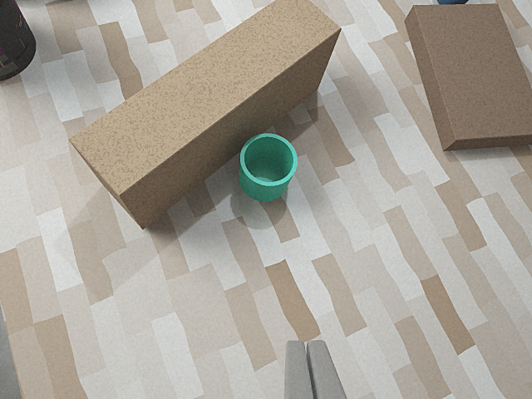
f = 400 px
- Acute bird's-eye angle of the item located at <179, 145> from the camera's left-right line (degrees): 44 deg
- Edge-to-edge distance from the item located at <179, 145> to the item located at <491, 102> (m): 0.12m
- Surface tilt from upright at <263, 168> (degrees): 90 deg
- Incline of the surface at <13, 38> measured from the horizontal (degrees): 87 deg
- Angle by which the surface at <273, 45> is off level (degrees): 0 deg
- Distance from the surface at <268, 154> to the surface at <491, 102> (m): 0.25m
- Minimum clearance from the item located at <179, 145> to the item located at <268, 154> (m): 0.01m
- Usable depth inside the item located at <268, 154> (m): 0.04m
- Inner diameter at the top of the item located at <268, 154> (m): 0.04m
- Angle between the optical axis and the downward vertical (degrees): 20 deg
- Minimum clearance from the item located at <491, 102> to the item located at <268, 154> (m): 0.17m
